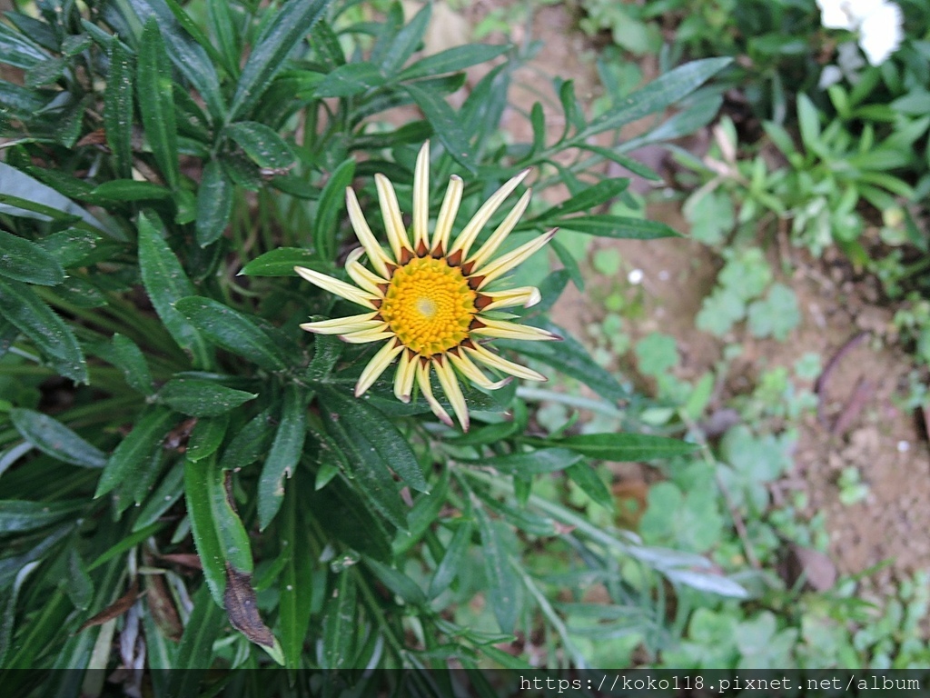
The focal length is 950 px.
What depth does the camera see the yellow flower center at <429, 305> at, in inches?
The yellow flower center at <429, 305> sits about 9.8 in away.
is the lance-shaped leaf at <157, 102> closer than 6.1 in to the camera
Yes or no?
no
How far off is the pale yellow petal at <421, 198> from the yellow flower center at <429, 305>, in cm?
About 2.8 cm.
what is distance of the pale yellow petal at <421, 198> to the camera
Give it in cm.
It's 25.0 cm away.
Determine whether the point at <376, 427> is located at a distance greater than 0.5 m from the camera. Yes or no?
no
